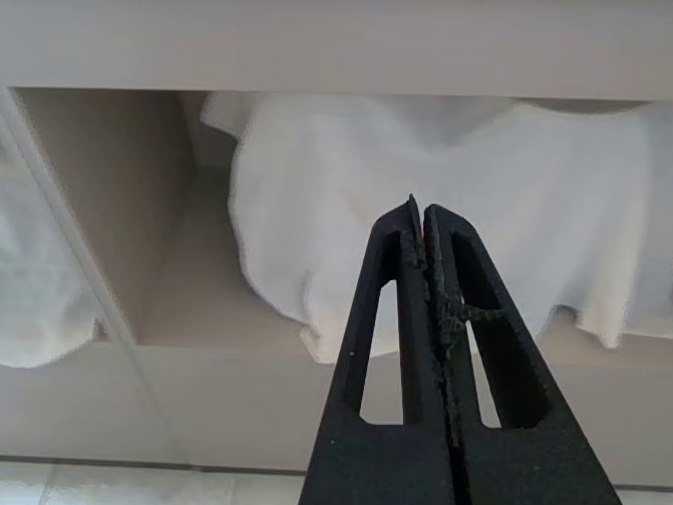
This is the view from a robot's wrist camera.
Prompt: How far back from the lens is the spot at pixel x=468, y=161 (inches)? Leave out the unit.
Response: 26.6

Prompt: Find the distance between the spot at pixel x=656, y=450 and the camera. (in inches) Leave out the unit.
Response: 37.3

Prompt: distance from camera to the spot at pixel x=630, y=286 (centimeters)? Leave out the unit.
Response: 72.8

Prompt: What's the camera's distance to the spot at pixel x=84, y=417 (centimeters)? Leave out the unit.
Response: 99.7

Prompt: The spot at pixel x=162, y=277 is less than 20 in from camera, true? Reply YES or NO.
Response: NO

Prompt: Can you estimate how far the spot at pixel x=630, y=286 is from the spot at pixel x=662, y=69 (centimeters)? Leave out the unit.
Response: 32.2

